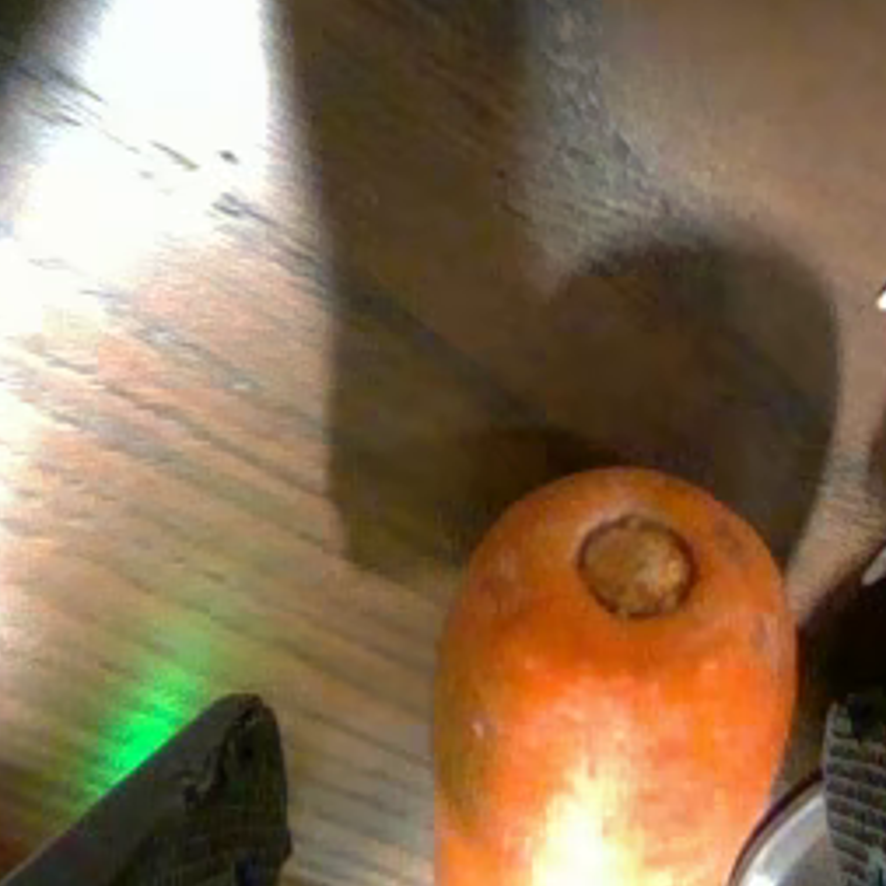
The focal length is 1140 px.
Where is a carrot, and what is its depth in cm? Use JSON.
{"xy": [621, 632], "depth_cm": 8.6}
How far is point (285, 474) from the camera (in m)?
0.10
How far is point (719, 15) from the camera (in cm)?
7.8
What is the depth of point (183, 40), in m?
0.08
